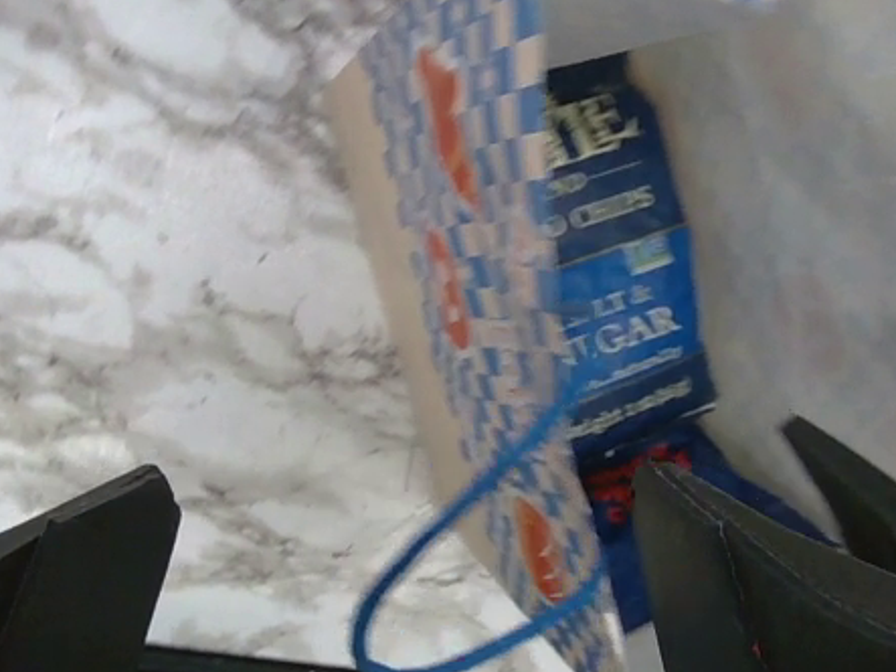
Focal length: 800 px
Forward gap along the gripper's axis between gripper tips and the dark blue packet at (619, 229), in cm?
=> ~22.8cm
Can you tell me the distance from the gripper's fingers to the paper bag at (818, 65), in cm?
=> ~25.0cm
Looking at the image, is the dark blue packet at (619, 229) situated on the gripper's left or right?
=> right
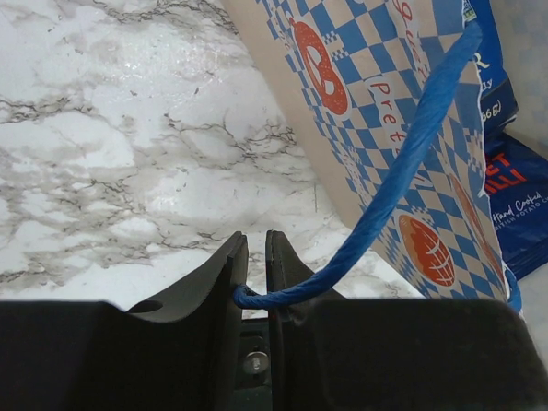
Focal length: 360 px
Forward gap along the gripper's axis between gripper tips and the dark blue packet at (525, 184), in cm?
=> ~8.2cm
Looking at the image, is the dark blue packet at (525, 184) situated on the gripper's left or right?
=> right
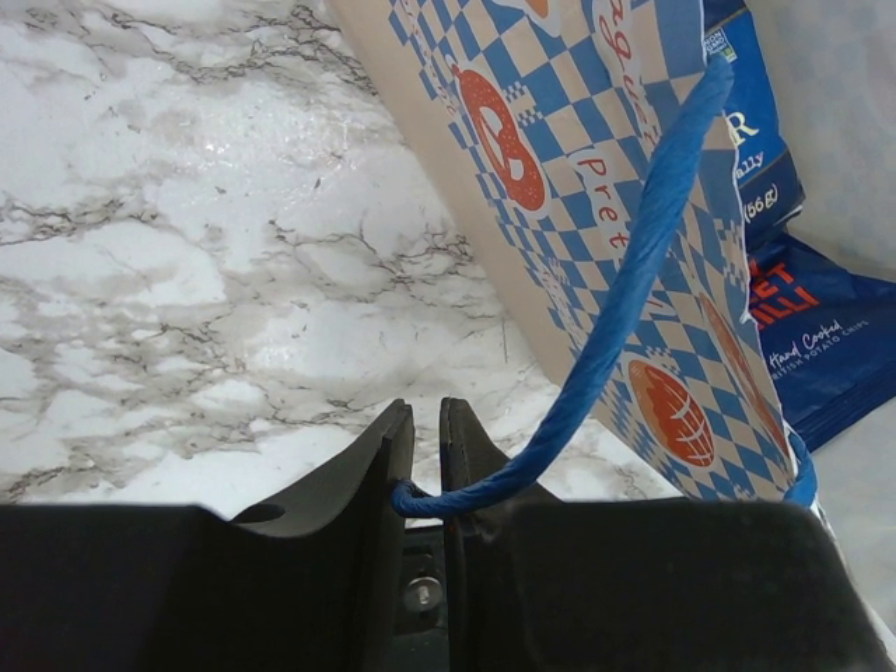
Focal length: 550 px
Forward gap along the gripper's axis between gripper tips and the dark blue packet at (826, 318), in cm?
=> ~8.3cm
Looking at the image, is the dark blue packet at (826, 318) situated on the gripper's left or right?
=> right
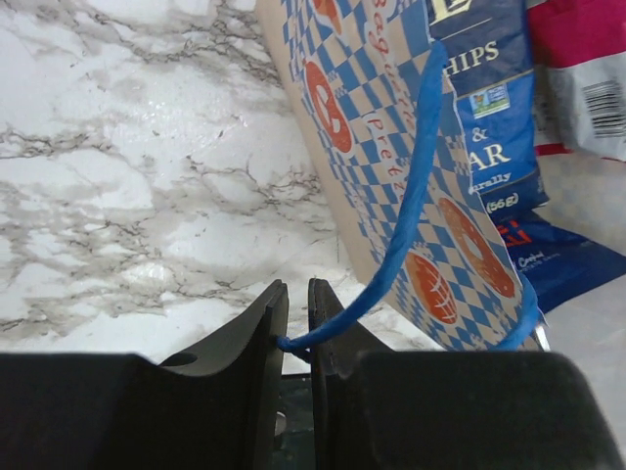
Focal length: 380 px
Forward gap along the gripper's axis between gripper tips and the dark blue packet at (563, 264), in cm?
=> ~6.8cm
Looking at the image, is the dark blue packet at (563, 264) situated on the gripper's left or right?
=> right
